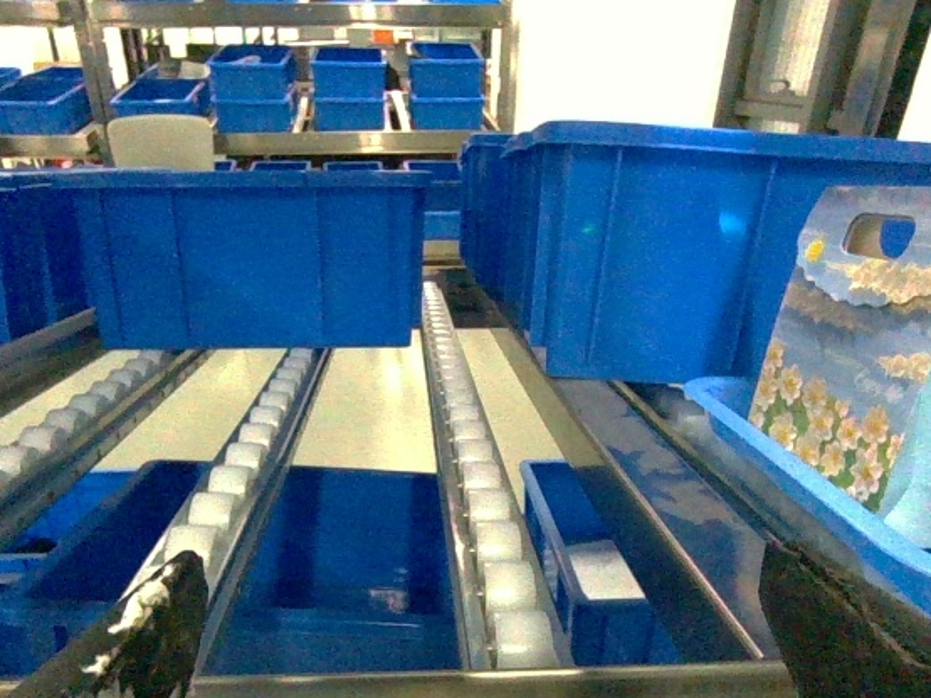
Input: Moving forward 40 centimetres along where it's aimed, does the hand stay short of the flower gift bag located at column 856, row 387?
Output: no
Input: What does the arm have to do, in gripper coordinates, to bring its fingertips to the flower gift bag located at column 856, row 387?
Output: Move the gripper 18.3 centimetres to the right, 7.4 centimetres down and 19.2 centimetres forward.
